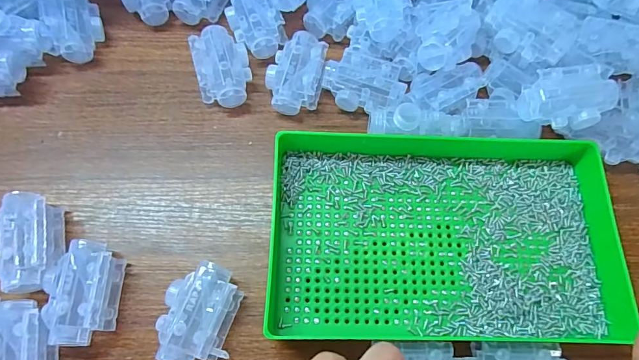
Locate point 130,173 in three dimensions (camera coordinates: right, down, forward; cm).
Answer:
(-15.2, -0.4, 33.0)

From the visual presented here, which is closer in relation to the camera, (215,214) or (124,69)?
(215,214)

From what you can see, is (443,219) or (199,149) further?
(199,149)

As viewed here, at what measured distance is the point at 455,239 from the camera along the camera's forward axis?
0.300 metres

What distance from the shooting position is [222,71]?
33.6 cm

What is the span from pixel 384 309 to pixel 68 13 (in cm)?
35.3

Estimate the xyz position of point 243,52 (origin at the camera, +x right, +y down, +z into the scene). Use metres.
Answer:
(-0.064, -0.108, 0.357)

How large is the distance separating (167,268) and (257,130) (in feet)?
0.435

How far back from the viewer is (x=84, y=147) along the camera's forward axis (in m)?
0.338

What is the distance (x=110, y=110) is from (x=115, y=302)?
6.45 inches

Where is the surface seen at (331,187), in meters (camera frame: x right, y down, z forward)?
(0.010, 0.007, 0.316)

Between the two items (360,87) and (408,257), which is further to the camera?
(360,87)

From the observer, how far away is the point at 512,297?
28.0 cm

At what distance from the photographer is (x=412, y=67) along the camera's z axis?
0.354m

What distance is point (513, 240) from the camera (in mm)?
300

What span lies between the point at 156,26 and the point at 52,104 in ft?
0.370

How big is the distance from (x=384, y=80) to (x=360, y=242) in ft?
0.448

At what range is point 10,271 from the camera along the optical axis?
0.880ft

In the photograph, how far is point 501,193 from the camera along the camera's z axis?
1.032ft

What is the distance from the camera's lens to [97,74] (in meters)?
0.366

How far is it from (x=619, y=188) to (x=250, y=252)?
312 mm

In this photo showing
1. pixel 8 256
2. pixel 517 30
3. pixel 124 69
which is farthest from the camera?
pixel 124 69

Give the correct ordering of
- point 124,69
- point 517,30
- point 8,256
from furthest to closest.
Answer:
point 124,69 > point 517,30 > point 8,256
